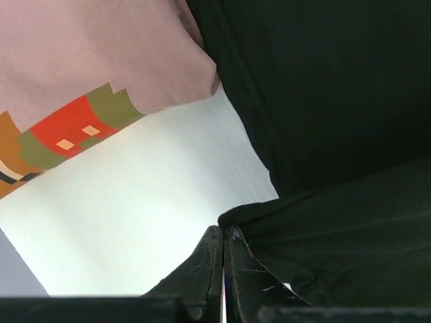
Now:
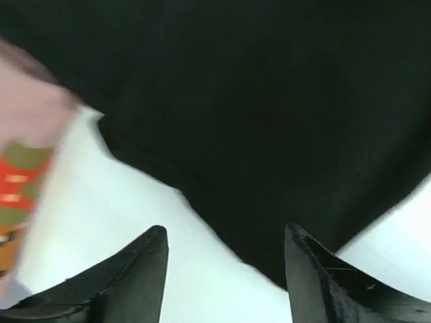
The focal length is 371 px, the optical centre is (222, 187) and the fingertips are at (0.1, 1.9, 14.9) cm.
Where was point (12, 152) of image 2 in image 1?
[107, 102]
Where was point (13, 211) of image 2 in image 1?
[53, 157]
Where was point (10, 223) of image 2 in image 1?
[37, 166]
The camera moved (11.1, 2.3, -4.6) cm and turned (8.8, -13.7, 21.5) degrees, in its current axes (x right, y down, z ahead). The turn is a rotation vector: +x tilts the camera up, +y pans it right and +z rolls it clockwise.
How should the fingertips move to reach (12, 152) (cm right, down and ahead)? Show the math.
Match in image 1: (107, 102)
Lens distortion: small
Without the rotation = (107, 102) rotated by (-8.8, 13.7, -21.5) degrees = (187, 191)
Parallax in x = 187 - 12 = 175 px
Pixels from centre = 187 - 222 = -35 px
Depth = (focal length * move right - pixels from centre * move ahead) / parallax = (371 * 11.1 - (-35) * (-4.6)) / 175 = (4118.1 - 161) / 175 = 3957.1 / 175 = 22.6 cm
Right of the camera = (x - centre x) * depth / focal length = (12 - 222) * 22.6 / 371 = -12.8 cm
Down from the camera = (y - centre y) * depth / focal length = (152 - 187) * 22.6 / 371 = -2.1 cm
Offset = (right, down, depth) - fingertips = (-12.8, -2.1, 22.6) - (0.1, 1.9, 14.9) = (-12.9, -4.0, 7.7) cm
Between the fingers? no
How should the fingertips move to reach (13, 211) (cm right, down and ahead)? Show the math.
Match in image 1: (53, 157)
Lens distortion: small
Without the rotation = (53, 157) rotated by (-8.8, 13.7, -21.5) degrees = (159, 257)
Parallax in x = 159 - 13 = 146 px
Pixels from centre = 159 - 222 = -63 px
Depth = (focal length * move right - pixels from centre * move ahead) / parallax = (371 * 11.1 - (-63) * (-4.6)) / 146 = (4118.1 - 289.8) / 146 = 3828.3 / 146 = 26.2 cm
Right of the camera = (x - centre x) * depth / focal length = (13 - 222) * 26.2 / 371 = -14.8 cm
Down from the camera = (y - centre y) * depth / focal length = (211 - 187) * 26.2 / 371 = 1.7 cm
Offset = (right, down, depth) - fingertips = (-14.8, 1.7, 26.2) - (0.1, 1.9, 14.9) = (-14.9, -0.2, 11.3) cm
Between the fingers? no
